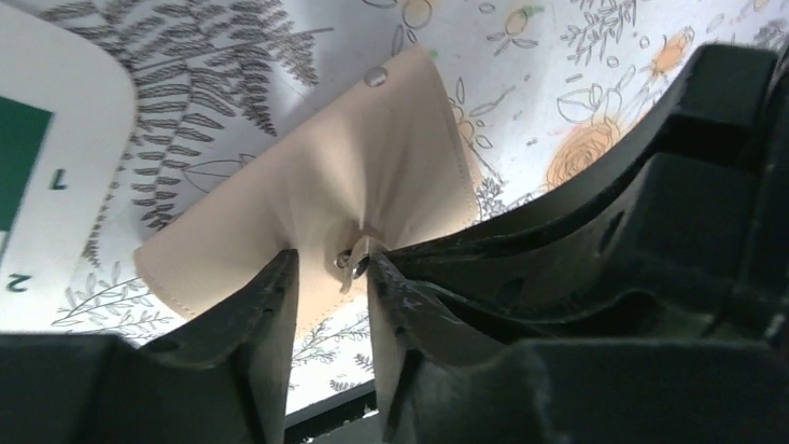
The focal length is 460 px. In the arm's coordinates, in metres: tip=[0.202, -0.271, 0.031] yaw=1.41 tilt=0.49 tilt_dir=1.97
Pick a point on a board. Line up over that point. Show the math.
Board: pixel (6, 97)
Going straight down, the gripper lands at: (325, 252)
Offset right in the image: about -0.072 m
Offset up in the image: about 0.060 m
Image right, in the arm's axes = (cos(yaw), sin(yaw)) = (cos(1.41), sin(1.41)) = (0.160, 0.987)
Image up, in the arm's axes = (-sin(yaw), cos(yaw)) = (-0.987, 0.160)
Move = offset right * image right + offset up * image up = -0.072 * (0.160, 0.987) + 0.060 * (-0.987, 0.160) = (-0.071, -0.061) m
Goal = tip + move = (0.202, -0.271) + (-0.071, -0.061) = (0.131, -0.332) m
Length of the move = sqrt((-0.071)^2 + (-0.061)^2) = 0.094 m
Lined up before the move (within 0.02 m)? 0.094 >= 0.02, so no
